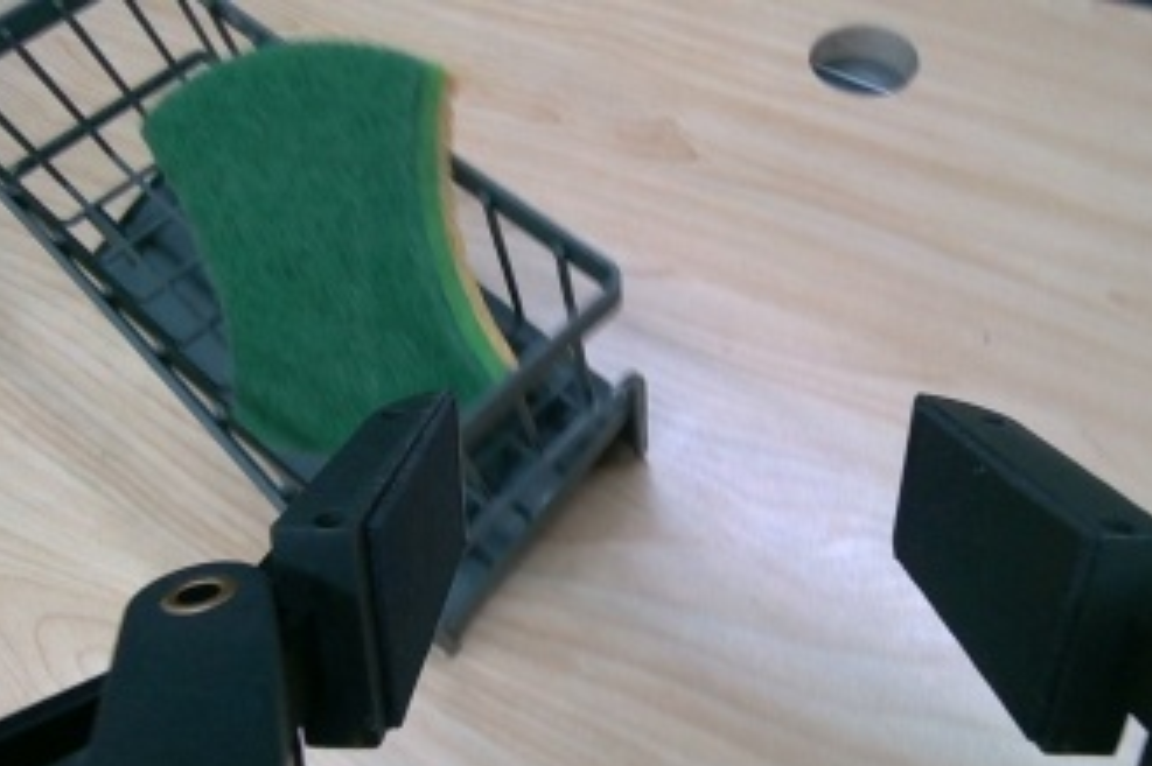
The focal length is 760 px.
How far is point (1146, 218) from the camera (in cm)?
29.9
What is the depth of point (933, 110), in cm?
33.5
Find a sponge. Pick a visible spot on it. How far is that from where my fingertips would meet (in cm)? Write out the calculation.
Where the fingertips would meet: pixel (678, 463), depth ≈ 11.2 cm
Sponge: pixel (295, 138), depth ≈ 18.1 cm
Forward = object depth - fingertip depth = 18.1 - 11.2 = 6.9 cm
Right of the fingertips ≈ -8.6 cm
Down from the fingertips ≈ -7.4 cm
Total distance = √(forward² + right² + down²) = √(6.9² + (-8.6)² + (-7.4)²) = 13.3 cm
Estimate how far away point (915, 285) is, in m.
0.29
